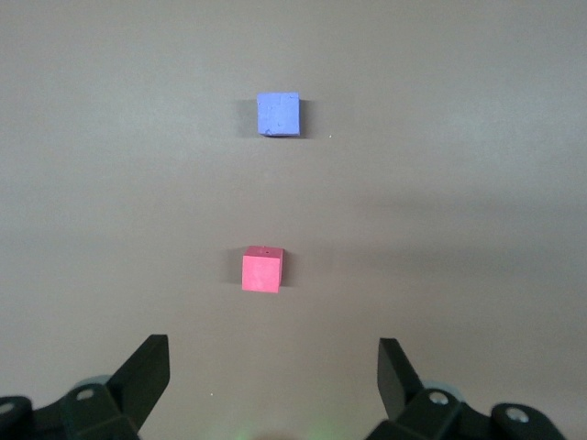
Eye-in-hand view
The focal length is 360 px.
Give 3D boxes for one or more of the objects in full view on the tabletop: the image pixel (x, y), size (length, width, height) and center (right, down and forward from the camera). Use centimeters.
- pink cube: [262, 266], [7.0, 6.1, 5.5], [-4.9, 7.8, 59.8] cm

